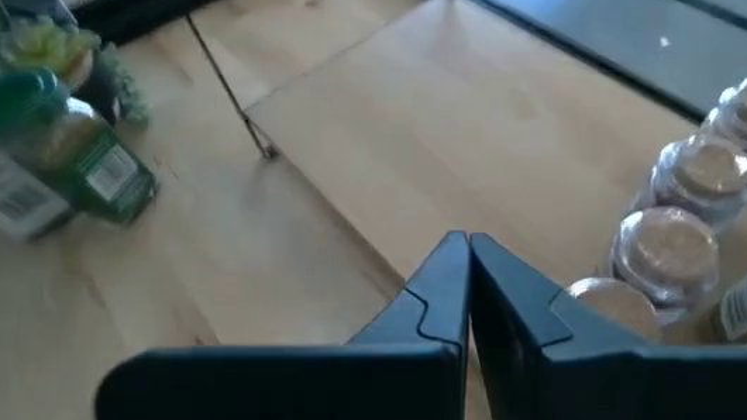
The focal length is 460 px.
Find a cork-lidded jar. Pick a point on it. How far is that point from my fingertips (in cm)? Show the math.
Where the fingertips would meet: at (469, 249), depth ≈ 10.9 cm
Cork-lidded jar: at (663, 260), depth ≈ 16.7 cm
Forward = object depth - fingertip depth = 16.7 - 10.9 = 5.8 cm
Right of the fingertips ≈ 7.7 cm
Down from the fingertips ≈ 1.4 cm
Distance = √(forward² + right² + down²) = √(5.8² + 7.7² + 1.4²) = 9.7 cm
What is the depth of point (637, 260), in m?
0.17
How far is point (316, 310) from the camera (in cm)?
27.3
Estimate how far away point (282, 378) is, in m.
0.03
